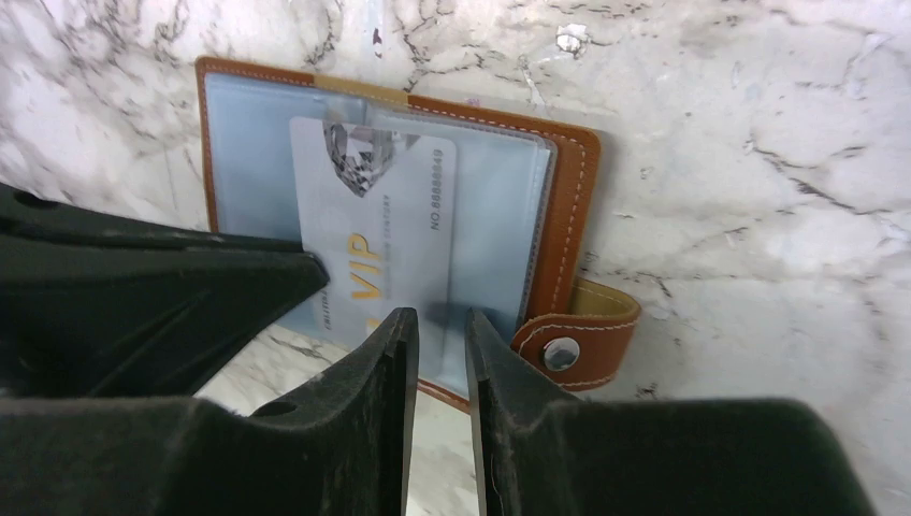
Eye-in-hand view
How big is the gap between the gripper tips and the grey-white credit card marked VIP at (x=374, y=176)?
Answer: About 5.0 centimetres from the grey-white credit card marked VIP at (x=374, y=176).
